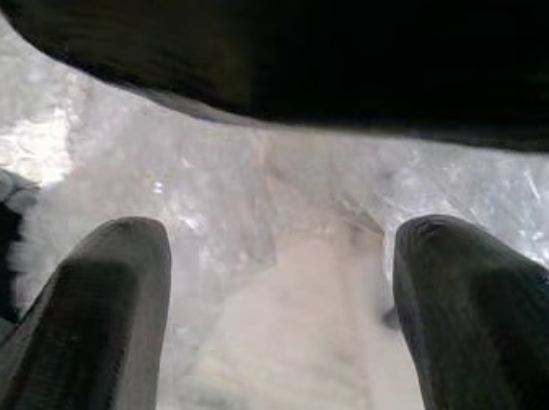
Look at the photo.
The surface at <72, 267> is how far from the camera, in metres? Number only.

0.075

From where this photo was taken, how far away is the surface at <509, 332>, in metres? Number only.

0.068

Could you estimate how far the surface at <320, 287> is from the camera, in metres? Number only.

0.836

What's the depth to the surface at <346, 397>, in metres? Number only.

0.800

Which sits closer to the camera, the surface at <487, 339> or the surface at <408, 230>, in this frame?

surface at <487, 339>

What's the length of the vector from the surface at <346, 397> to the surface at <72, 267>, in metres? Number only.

0.766

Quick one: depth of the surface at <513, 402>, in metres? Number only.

0.063

